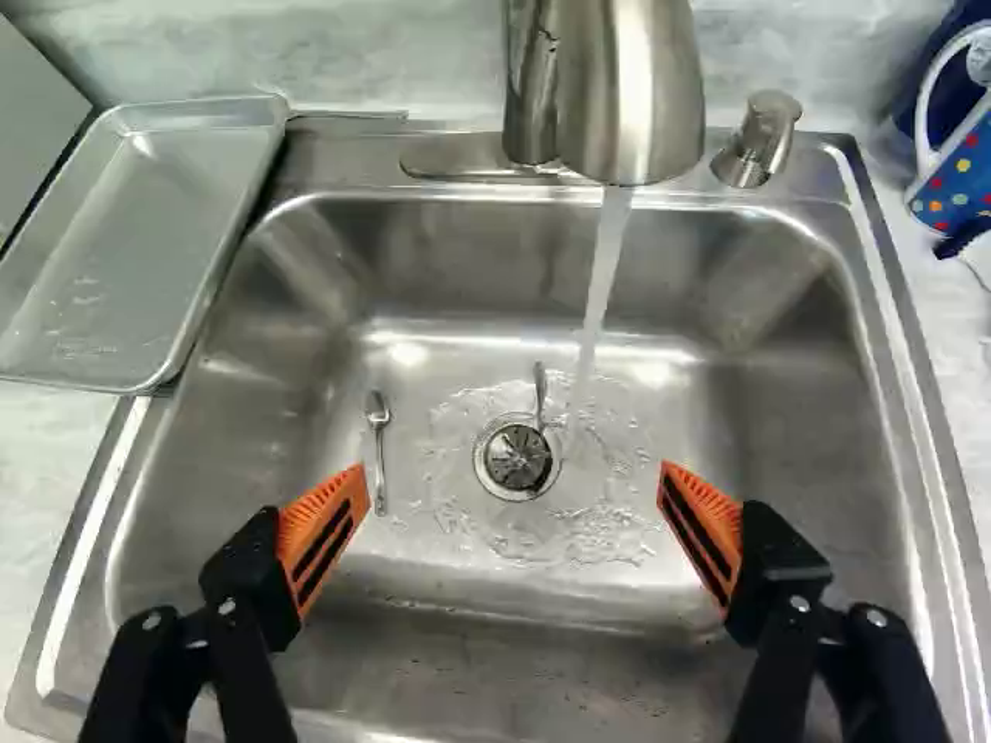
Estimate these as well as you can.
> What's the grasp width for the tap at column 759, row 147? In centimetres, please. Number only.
4.3
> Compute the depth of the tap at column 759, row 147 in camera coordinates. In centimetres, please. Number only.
28.3
